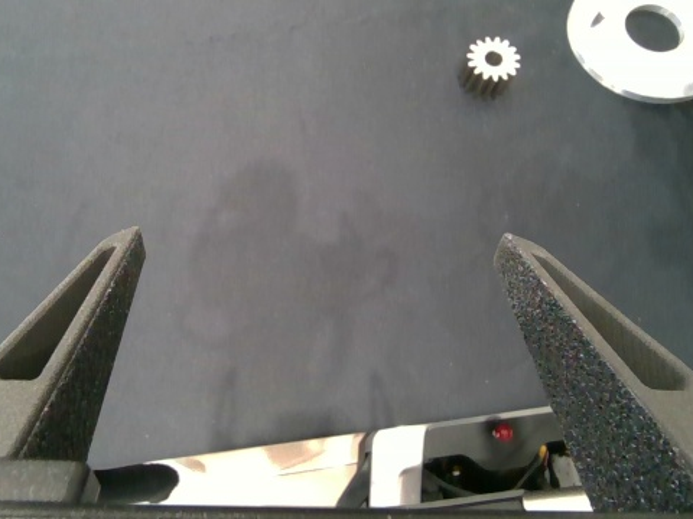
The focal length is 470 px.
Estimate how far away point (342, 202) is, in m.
0.38
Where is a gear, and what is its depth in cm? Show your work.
Position in the image: (491, 64)
Edges: (467, 58), (514, 75)
Apparent size = sqrt((514 - 467)^2 + (75 - 58)^2) = 50 px
Real size ≈ 4.0 cm
Distance = focal length * real size / apparent size = 470 * 4.0 / 50 = 37.6 cm
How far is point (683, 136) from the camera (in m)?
0.39
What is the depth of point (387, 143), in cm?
39.3
